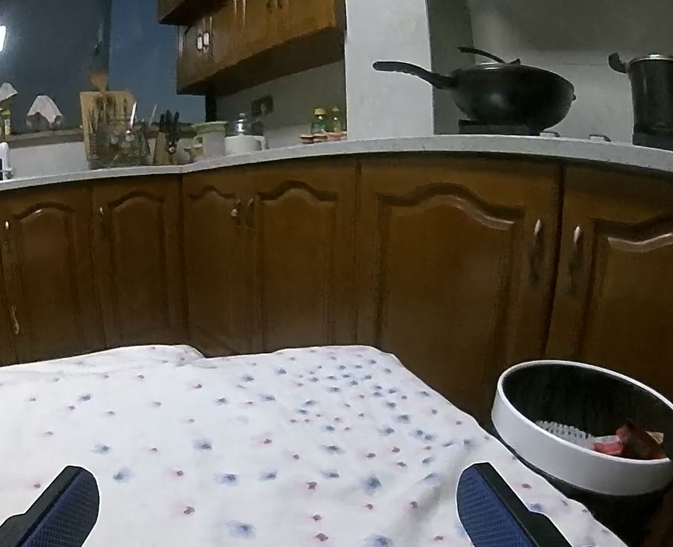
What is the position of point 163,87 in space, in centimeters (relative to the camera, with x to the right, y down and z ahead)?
(-89.1, -105.4, 210.8)

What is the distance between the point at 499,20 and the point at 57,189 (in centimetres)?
157.6

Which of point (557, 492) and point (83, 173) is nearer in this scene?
point (557, 492)

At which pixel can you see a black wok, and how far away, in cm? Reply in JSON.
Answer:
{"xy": [501, 91], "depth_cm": 87.6}

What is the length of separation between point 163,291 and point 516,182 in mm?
1355

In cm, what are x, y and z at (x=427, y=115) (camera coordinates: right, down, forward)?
(26.3, -44.6, 115.6)

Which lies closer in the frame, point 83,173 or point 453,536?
point 453,536

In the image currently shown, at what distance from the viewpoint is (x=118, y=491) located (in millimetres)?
236

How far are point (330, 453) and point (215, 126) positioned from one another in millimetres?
1776

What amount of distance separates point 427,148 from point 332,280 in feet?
1.36

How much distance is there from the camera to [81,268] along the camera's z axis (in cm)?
136.2

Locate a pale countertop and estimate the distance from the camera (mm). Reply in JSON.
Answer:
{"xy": [508, 151], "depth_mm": 686}

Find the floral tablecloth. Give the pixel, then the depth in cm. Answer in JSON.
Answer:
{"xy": [225, 480], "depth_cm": 26.2}

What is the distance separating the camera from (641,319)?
56.9 centimetres

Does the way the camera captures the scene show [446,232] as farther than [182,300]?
No

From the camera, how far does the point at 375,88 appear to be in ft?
4.18

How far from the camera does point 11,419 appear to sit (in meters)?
0.30

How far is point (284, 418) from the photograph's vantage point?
1.144ft

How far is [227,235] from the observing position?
1.39 m

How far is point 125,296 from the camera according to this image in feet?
4.91
